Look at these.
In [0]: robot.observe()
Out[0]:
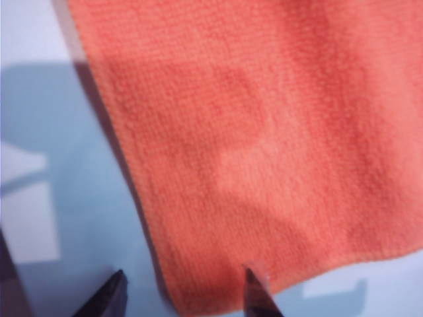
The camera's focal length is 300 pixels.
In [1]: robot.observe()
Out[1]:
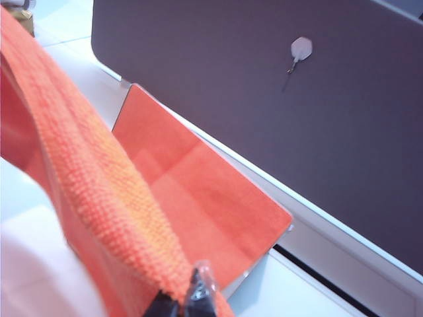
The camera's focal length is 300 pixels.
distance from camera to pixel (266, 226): 241 millimeters
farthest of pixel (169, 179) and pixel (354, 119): Pixel (354, 119)
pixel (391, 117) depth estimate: 427 millimeters
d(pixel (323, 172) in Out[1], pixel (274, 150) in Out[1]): 92 millimeters
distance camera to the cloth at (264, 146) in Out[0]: 105 millimeters
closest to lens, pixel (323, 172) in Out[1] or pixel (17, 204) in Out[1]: Pixel (17, 204) in Out[1]
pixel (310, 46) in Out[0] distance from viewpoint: 99 millimeters
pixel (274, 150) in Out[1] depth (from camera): 550 millimeters
